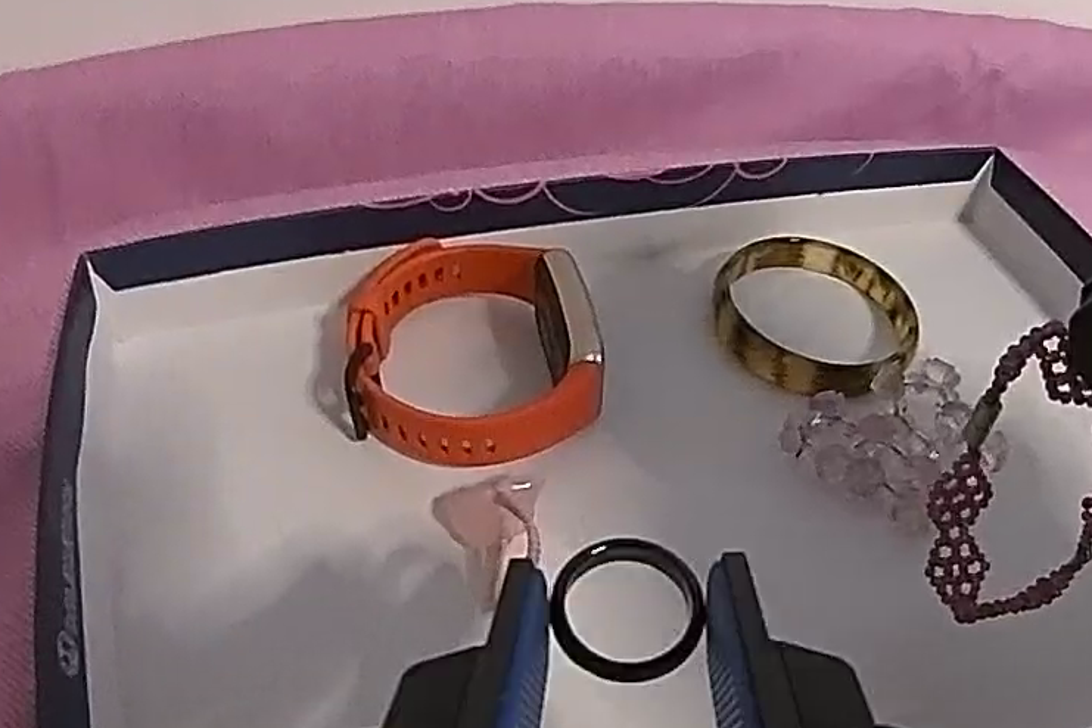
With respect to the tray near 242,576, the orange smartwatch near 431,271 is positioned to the right in the frame.
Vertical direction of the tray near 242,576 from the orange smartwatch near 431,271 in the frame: down
